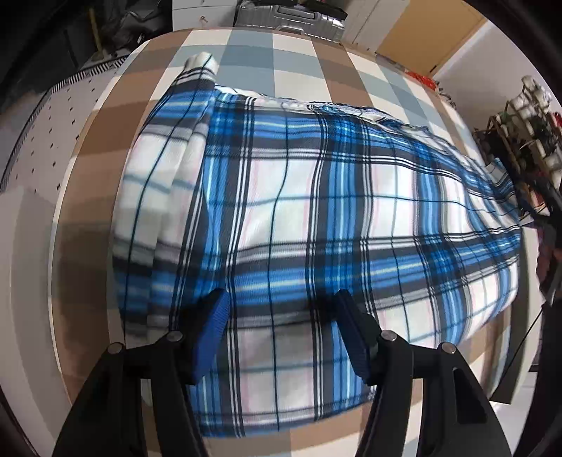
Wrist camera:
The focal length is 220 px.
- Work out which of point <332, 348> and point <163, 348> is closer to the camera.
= point <163, 348>
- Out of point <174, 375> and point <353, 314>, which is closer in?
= point <174, 375>
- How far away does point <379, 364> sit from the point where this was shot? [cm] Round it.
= 6
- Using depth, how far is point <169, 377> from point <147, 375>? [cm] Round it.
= 2
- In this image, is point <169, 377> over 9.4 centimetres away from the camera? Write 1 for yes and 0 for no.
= 0
